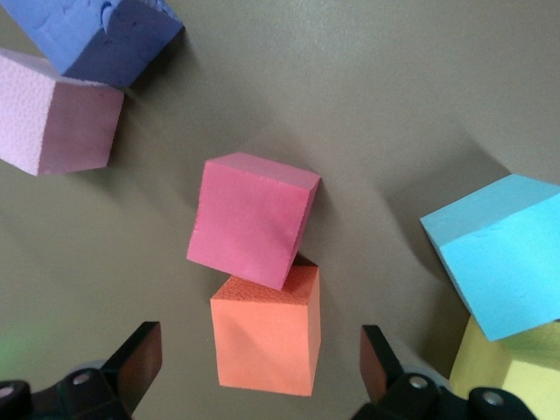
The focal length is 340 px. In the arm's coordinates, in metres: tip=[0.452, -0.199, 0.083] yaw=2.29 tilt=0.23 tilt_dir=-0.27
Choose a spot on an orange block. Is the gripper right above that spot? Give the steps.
Orange block: pixel (267, 329)
Where the gripper would land: (275, 310)
Offset right in the picture ≈ -0.006 m
Offset up in the picture ≈ -0.012 m
Picture right, in the arm's axes = (cos(yaw), sin(yaw)) = (cos(2.29), sin(2.29)) = (-0.659, 0.752)
Picture up, in the arm's axes = (-sin(yaw), cos(yaw)) = (-0.752, -0.659)
Move = offset right × picture right + offset up × picture up = -0.006 × (-0.659, 0.752) + (-0.012) × (-0.752, -0.659) = (0.013, 0.003) m
Target = tip + move = (0.452, -0.199) + (0.013, 0.003) = (0.465, -0.196) m
Length of the move = √(0.013² + 0.003²) = 0.013 m
Lined up (within 0.02 m)? 0.013 < 0.02, so yes
